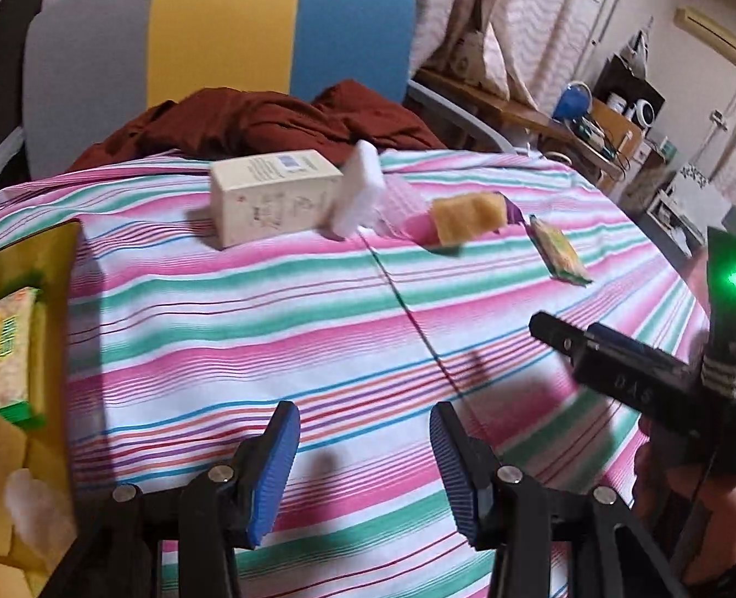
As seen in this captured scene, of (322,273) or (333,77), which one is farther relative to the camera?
(333,77)

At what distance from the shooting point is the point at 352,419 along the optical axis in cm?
17.9

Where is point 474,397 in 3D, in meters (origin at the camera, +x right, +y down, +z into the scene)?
(0.070, 0.064, 0.207)

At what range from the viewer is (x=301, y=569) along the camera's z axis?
0.12 m

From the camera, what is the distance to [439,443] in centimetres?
9.9

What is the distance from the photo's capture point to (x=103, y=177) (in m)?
0.28

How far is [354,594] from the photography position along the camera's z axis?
0.377 feet

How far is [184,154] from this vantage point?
32.5 centimetres

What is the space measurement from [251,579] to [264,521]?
0.294 feet

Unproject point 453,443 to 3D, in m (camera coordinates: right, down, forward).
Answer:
(0.025, 0.041, 0.088)

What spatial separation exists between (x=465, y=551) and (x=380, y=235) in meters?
0.26

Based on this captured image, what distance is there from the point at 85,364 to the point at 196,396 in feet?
0.28

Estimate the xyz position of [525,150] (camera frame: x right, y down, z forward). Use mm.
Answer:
(563, -541, 1033)

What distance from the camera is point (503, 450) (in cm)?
18.5

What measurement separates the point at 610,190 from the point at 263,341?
242.3 centimetres

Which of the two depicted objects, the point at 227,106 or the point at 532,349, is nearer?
the point at 532,349

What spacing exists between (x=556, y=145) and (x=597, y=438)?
4.394 feet

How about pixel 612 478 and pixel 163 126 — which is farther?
pixel 163 126

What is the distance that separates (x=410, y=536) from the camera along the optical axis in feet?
0.46

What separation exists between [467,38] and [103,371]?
1431 mm

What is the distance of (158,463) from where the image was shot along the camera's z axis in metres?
0.14

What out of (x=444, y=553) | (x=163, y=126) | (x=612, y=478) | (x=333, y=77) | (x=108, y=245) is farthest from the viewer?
(x=333, y=77)

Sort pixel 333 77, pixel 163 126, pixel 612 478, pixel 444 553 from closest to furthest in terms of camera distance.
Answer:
1. pixel 444 553
2. pixel 612 478
3. pixel 163 126
4. pixel 333 77
